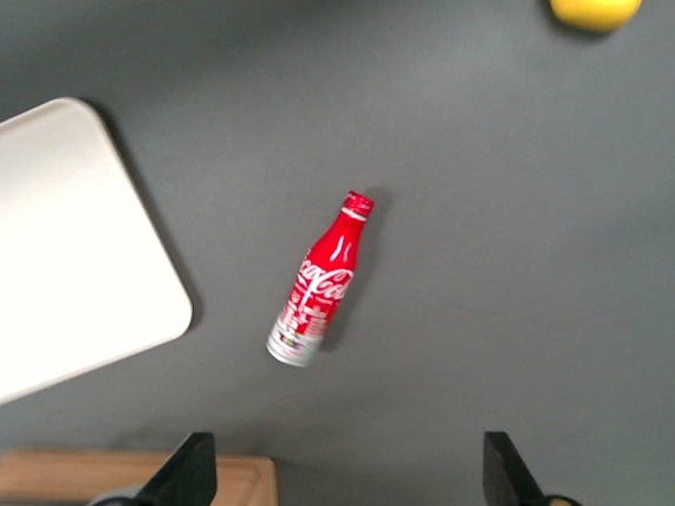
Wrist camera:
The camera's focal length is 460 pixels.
Question: How far away from the viewer does the bottle at (x=316, y=284) sit?
Answer: 0.442 metres

Question: How long is the bottle at (x=316, y=284), as best you can tell?
Answer: 0.190 metres

Question: Jaw opening for the bottle at (x=316, y=284)?
Answer: 0.052 metres

